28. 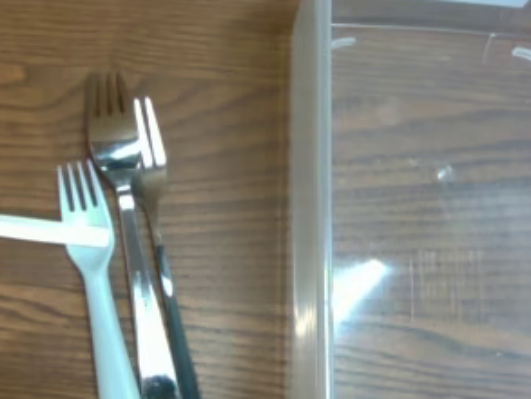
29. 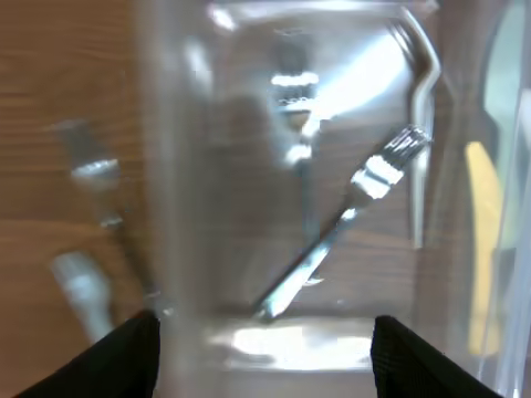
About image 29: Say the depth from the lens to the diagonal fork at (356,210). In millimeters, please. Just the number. 279
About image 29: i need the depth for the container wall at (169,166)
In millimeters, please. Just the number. 275
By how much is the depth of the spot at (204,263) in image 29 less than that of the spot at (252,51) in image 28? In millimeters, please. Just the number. 48
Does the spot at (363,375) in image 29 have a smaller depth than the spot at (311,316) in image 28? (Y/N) N
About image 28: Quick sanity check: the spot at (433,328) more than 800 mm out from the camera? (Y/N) N
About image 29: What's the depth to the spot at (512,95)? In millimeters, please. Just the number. 251
